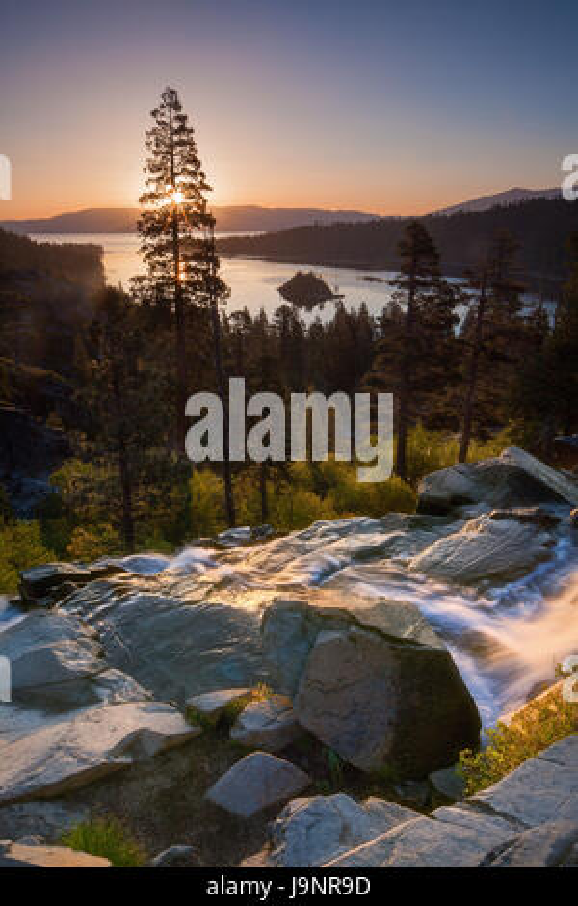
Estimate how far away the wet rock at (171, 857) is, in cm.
428.1
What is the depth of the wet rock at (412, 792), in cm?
529.5
